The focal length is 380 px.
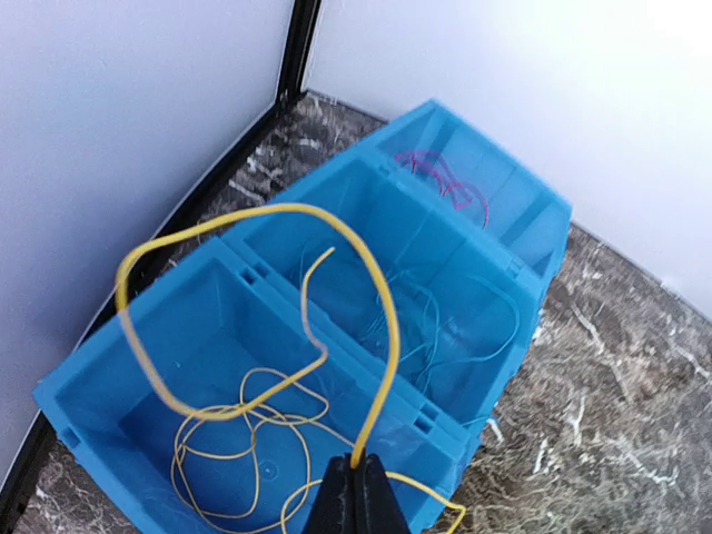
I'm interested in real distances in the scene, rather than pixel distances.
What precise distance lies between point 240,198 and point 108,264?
157 mm

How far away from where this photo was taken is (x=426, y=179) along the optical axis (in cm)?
45.3

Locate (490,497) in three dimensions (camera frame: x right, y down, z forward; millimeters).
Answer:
(134, 213, 295)

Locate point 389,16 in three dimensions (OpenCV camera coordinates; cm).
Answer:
(5.9, -34.4, 44.1)

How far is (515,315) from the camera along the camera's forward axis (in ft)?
0.990

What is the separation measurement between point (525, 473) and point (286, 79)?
61.5cm

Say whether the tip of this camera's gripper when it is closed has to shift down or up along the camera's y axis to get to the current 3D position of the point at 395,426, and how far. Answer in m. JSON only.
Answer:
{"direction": "down", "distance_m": 0.039}

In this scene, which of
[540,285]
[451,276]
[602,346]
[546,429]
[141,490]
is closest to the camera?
[141,490]

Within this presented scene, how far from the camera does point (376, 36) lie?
1.547 feet

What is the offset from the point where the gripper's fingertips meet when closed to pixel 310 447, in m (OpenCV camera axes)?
(-0.031, 0.089, 0.189)

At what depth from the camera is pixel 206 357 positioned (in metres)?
0.296

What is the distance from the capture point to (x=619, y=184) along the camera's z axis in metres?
0.497

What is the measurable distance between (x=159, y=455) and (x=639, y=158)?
70.0 centimetres

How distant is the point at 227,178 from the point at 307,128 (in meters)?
0.126

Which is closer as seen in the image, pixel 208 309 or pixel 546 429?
pixel 208 309

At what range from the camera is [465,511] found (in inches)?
11.14

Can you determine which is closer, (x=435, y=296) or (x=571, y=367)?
(x=435, y=296)

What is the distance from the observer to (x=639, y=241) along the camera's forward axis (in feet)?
1.823

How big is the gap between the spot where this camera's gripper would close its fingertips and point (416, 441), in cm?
13.3

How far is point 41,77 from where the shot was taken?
15.6cm

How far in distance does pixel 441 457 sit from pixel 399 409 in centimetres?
4.2

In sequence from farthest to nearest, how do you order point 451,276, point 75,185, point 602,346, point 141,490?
1. point 602,346
2. point 451,276
3. point 75,185
4. point 141,490

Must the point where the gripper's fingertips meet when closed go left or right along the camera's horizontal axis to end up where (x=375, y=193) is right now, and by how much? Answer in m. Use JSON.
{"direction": "right", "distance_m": 0.022}

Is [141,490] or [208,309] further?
[208,309]

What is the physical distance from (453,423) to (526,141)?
46.8cm

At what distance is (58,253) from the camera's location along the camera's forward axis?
0.244 meters

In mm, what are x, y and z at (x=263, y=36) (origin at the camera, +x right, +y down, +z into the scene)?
(-106, -294, 414)
